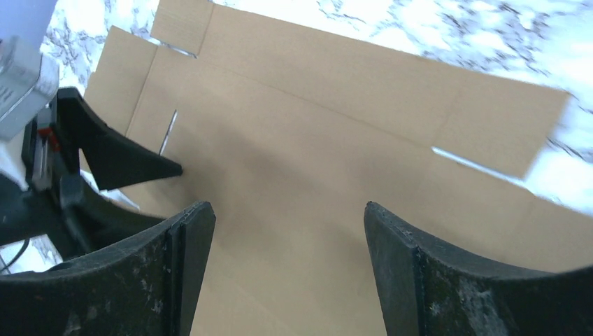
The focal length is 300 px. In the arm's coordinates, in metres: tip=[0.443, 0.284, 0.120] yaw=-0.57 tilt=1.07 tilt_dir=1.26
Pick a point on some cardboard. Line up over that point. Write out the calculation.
Cardboard: at (317, 112)
Going straight down, the gripper lands at: (348, 208)
Offset right in the image ≈ -0.023 m
Offset up in the image ≈ 0.082 m
Image right, in the arm's axes = (cos(yaw), sin(yaw)) = (cos(-0.57), sin(-0.57)) = (0.842, -0.540)
Image up, in the arm's axes = (-sin(yaw), cos(yaw)) = (0.540, 0.842)
Move = offset right × image right + offset up × image up = -0.023 × (0.842, -0.540) + 0.082 × (0.540, 0.842) = (0.025, 0.081) m
Target = tip + move = (0.443, 0.284) + (0.025, 0.081) = (0.468, 0.365) m
Distance to move = √(0.025² + 0.081²) = 0.085 m
Lined up before moving (within 0.02 m)? 0.085 ≥ 0.02, so no
